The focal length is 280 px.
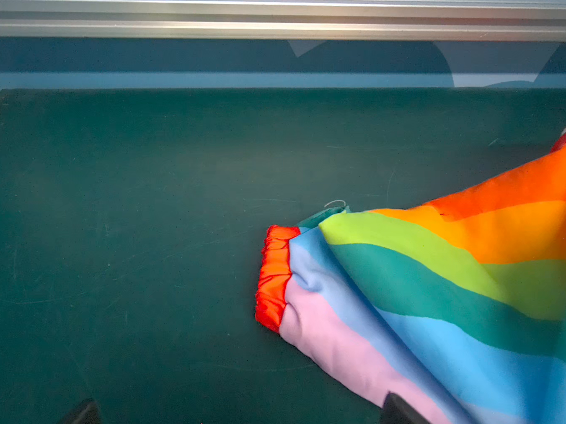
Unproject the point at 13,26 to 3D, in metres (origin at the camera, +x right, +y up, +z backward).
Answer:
(-0.282, 0.181, -0.270)

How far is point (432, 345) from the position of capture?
5.60 inches

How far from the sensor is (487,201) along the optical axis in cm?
22.0

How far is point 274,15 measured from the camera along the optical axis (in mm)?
326

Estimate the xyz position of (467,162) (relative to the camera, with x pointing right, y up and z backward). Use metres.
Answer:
(0.179, 0.043, -0.320)

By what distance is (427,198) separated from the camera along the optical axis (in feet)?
0.902

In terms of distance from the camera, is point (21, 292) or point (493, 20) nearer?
point (21, 292)

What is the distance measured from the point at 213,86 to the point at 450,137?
0.287 m

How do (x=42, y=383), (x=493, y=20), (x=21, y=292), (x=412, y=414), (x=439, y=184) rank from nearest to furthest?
(x=412, y=414)
(x=42, y=383)
(x=21, y=292)
(x=439, y=184)
(x=493, y=20)

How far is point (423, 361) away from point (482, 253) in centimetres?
9.7

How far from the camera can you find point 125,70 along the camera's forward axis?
1.137 ft

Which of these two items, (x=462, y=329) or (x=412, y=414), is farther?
(x=462, y=329)

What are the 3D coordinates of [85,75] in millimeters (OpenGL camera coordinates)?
(-253, 162, -338)

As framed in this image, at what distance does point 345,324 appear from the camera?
161 mm

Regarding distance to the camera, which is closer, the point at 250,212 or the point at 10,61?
the point at 250,212

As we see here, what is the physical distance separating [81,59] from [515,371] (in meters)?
0.470

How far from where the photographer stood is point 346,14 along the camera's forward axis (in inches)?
13.01

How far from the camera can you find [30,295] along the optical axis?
0.158m

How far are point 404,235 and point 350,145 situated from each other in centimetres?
15.0

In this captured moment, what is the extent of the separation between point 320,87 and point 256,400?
0.371 m

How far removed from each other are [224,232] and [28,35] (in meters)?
0.303

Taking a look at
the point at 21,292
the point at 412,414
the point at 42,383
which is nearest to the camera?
the point at 412,414

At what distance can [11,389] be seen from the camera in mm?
123
